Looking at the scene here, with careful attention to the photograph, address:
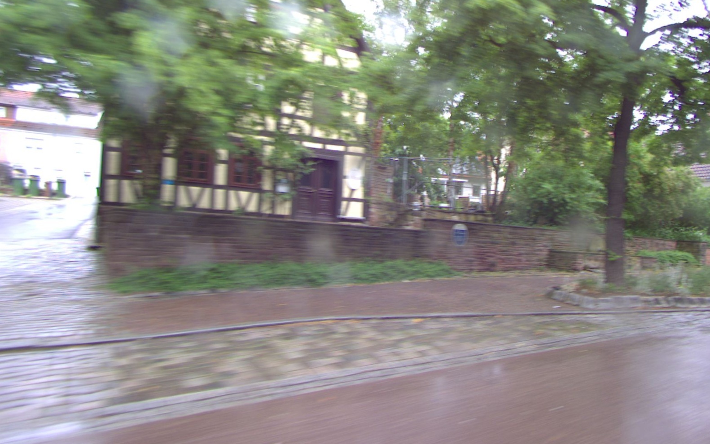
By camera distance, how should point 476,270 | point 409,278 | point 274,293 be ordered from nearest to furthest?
point 274,293 → point 409,278 → point 476,270

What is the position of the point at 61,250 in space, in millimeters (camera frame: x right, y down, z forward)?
(-7013, 662, 10797)

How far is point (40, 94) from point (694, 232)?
22.9 m

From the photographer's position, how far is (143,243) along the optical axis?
9098mm

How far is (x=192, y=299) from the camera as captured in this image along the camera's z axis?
297 inches

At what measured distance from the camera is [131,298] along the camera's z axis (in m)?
7.60

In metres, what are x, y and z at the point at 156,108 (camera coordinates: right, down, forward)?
(-4.49, -2.48, 10.21)

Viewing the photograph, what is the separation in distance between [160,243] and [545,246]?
11613 mm

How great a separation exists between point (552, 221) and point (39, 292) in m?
15.9

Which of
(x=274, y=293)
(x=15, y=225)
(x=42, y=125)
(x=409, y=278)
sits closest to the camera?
(x=274, y=293)

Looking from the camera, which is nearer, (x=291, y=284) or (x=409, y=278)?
(x=291, y=284)

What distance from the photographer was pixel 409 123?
942 cm

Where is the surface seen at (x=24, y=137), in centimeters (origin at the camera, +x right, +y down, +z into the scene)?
(-2982, -732, 4104)

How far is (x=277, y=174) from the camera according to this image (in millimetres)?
14669

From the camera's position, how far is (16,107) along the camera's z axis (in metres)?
41.4

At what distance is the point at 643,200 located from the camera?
670 inches

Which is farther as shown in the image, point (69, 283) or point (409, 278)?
point (409, 278)

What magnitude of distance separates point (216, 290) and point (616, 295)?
7.67 meters

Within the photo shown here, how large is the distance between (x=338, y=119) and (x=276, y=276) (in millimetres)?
3452

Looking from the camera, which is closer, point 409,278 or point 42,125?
point 409,278

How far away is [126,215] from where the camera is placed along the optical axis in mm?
8929

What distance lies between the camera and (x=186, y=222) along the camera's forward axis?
9.46 meters

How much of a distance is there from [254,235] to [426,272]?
4334 millimetres
